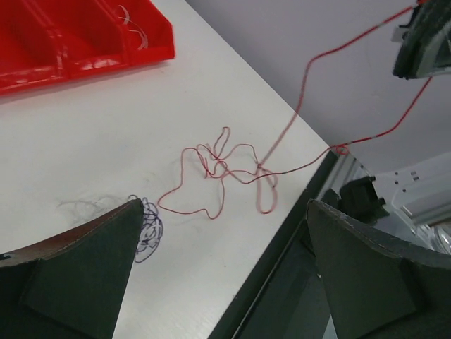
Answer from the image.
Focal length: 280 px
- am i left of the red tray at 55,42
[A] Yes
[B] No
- B
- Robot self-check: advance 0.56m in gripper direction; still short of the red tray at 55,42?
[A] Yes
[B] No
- B
